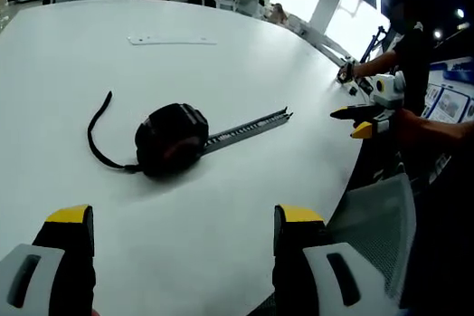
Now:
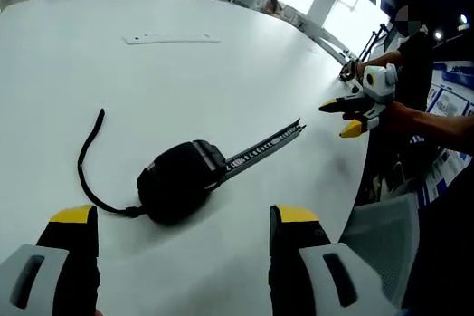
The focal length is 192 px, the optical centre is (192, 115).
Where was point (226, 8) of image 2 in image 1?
[227, 15]
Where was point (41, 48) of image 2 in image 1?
[57, 45]
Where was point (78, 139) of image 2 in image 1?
[87, 115]
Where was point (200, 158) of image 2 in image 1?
[185, 113]
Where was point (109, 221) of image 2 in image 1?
[111, 175]
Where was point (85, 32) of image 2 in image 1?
[96, 34]
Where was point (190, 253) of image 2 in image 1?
[178, 208]
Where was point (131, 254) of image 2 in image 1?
[126, 205]
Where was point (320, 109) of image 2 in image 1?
moved
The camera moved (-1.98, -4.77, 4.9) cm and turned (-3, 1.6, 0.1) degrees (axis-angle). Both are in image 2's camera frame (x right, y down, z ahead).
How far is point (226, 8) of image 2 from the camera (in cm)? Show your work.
Same point in image 1: (227, 15)
Lens distortion: too large to triangulate
Estimated depth ≈ 100.4 cm
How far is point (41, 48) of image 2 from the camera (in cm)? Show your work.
Same point in image 1: (57, 45)
Lens distortion: too large to triangulate
Estimated depth ≈ 31.1 cm
